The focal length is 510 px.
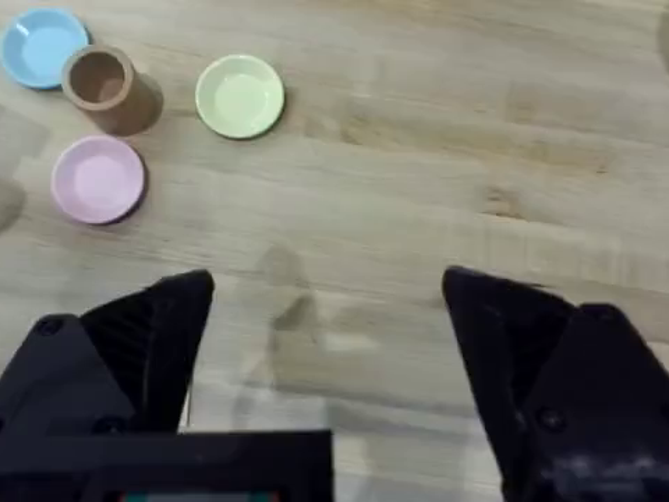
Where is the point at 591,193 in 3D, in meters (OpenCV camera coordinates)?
(0.235, -0.053, 0.471)

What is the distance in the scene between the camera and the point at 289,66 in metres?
0.475

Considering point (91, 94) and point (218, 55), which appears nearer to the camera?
point (91, 94)

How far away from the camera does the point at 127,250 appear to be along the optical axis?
44.3cm

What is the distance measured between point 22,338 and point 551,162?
49.2 cm

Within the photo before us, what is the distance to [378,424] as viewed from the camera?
17.05 inches

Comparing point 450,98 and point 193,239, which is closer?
point 193,239

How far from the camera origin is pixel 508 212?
46.4 cm

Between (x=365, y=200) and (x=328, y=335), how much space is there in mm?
125

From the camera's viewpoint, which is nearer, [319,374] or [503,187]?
[319,374]

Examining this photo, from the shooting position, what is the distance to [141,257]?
44.3 cm

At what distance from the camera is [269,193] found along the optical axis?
45.6cm

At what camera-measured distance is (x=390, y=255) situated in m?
0.454

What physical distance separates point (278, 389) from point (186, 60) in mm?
311

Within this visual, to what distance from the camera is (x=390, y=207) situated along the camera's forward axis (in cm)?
46.0

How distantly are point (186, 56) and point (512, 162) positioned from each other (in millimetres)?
318

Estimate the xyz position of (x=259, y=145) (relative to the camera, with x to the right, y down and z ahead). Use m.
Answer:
(-0.068, -0.096, 0.462)

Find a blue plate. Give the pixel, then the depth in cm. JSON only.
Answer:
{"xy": [46, 49], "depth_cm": 46.1}
